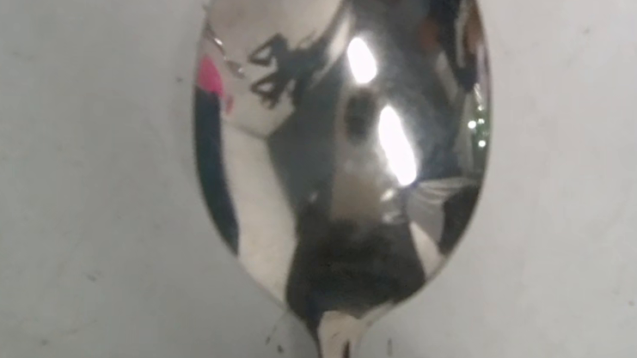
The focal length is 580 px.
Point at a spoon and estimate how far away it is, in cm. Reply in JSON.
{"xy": [341, 67], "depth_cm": 7.6}
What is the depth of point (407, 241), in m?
0.081
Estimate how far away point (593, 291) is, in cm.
8.9
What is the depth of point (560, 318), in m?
0.090
